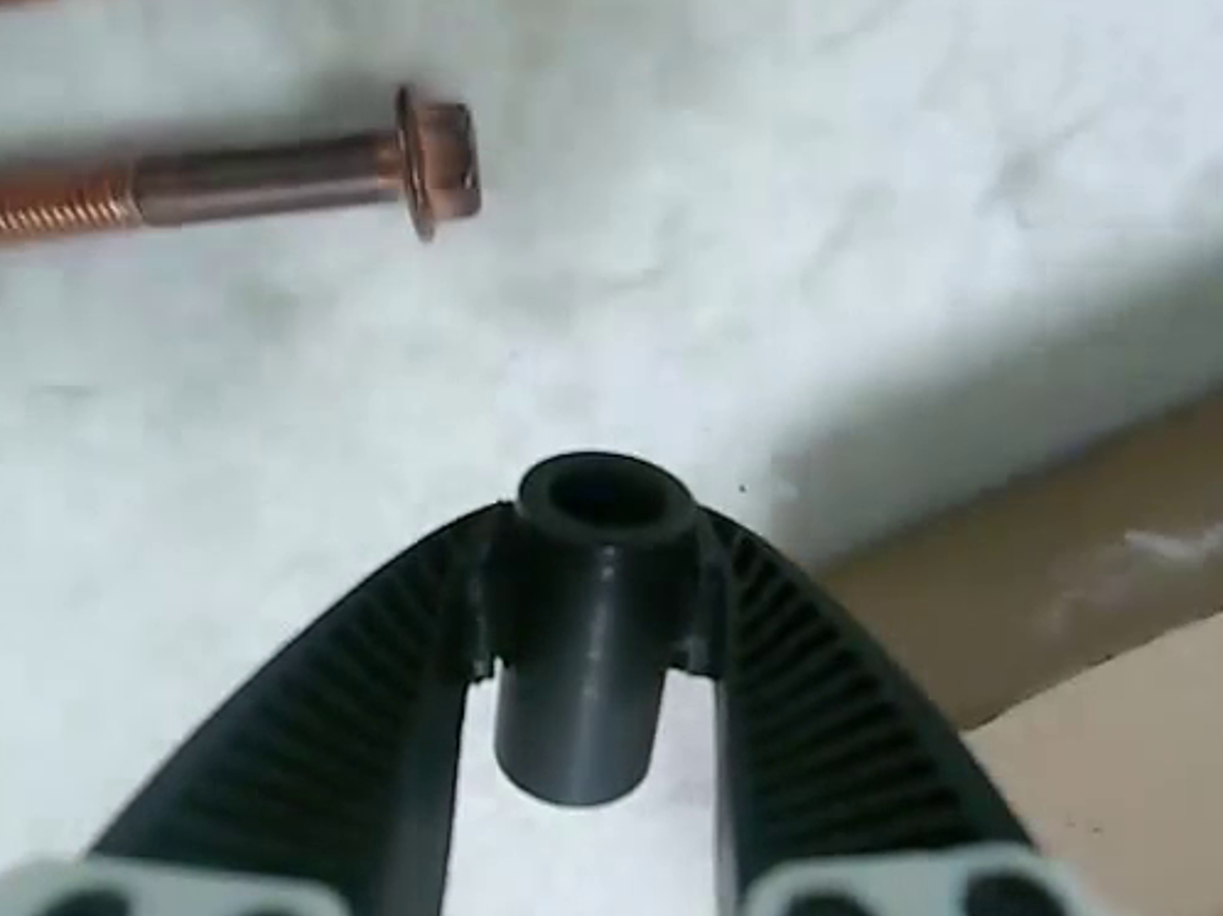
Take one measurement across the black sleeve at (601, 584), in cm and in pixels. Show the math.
Actual size ≈ 4.1 cm
Edge pixels: (587, 452), (623, 793)
Size in pixels = sqrt((623 - 587)^2 + (793 - 452)^2) = 343 px
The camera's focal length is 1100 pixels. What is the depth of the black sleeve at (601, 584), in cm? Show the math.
Depth = focal length * actual size / size in pixels = 1100 * 4.1 / 343 = 13.1 cm
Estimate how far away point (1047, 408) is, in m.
0.190
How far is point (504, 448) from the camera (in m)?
0.174
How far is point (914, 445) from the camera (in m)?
0.188
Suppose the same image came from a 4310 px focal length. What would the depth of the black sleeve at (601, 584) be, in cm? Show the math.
Depth = focal length * actual size / size in pixels = 4310 * 4.1 / 343 = 51.5 cm
